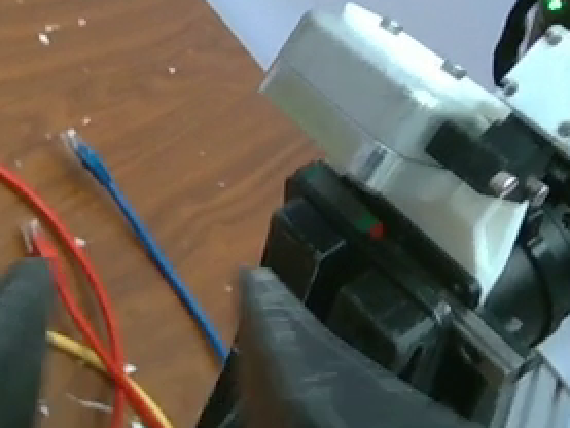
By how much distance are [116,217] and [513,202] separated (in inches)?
14.04

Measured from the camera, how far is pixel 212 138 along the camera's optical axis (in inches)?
25.88

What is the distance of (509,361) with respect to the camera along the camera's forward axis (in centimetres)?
20.3

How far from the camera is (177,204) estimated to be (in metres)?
0.574

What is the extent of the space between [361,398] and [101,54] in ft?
1.853

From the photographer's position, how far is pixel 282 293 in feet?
0.418

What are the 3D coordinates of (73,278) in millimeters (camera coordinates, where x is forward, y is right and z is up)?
(461, -124, -38)

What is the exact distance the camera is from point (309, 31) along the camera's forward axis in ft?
0.588

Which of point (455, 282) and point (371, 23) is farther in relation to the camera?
point (455, 282)

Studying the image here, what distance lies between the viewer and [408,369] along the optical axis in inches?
8.29

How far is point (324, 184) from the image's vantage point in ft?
0.750

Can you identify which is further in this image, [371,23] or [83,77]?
[83,77]

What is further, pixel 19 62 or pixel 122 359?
pixel 19 62

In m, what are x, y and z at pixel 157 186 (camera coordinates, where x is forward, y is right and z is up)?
(0.570, -0.092, 0.020)

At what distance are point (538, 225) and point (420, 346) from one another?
71mm

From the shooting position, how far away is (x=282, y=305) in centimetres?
12.1

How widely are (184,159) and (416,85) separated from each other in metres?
0.458

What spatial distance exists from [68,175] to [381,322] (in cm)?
34.9

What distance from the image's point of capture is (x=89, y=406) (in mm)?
420

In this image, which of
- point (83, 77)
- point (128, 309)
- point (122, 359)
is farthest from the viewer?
point (83, 77)

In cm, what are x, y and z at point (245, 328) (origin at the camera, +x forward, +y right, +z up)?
(11.5, -0.6, -1.6)

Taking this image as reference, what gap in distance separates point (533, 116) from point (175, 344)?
0.358 meters

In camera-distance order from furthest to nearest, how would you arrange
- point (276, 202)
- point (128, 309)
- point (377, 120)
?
point (276, 202)
point (128, 309)
point (377, 120)
